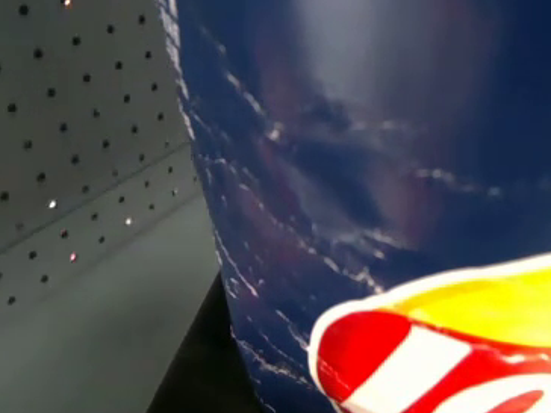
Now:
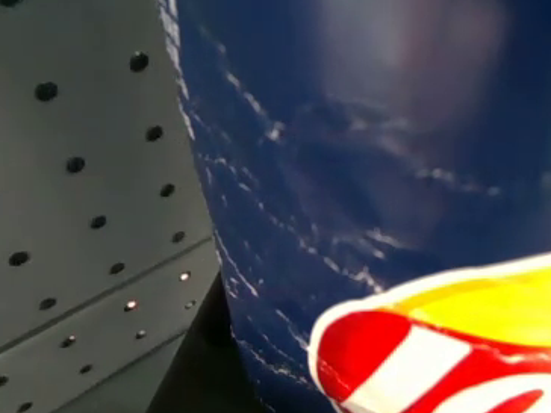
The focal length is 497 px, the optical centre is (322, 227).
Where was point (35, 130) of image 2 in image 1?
[47, 110]
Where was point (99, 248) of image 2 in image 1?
[76, 175]
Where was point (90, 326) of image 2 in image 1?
[75, 225]
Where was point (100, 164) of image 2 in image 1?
[74, 127]
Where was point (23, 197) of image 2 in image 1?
[43, 143]
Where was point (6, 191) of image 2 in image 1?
[36, 139]
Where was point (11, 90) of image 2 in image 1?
[38, 92]
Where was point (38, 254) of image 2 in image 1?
[49, 175]
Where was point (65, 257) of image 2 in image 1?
[61, 179]
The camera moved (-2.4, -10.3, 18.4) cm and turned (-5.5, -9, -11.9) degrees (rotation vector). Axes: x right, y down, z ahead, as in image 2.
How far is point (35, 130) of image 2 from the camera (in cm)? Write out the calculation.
Match in image 1: (47, 110)
Lens distortion: small
Corrected for the turn = (47, 110) rotated by (5.5, 9, 11.9) degrees = (167, 23)
Parallax in x = 167 - 35 = 132 px
Pixels from centre = 167 - 322 = -155 px
Depth = (focal length * move right - pixels from centre * move ahead) / parallax = (497 * (-2.4) - (-155) * 18.4) / 132 = (-1192.8 - (-2852)) / 132 = 1659.2 / 132 = 12.6 cm
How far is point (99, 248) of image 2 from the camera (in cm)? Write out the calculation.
Match in image 1: (76, 175)
Lens distortion: small
Corrected for the turn = (76, 175) rotated by (5.5, 9, 11.9) degrees = (183, 91)
Parallax in y = 91 - 248 = -157 px
Pixels from centre = 91 - 227 = -136 px
Depth = (focal length * move down - pixels from centre * move ahead) / parallax = (497 * (-10.3) - (-136) * 18.4) / (-157) = (-5119.1 - (-2502.4)) / (-157) = -2616.7 / (-157) = 16.7 cm
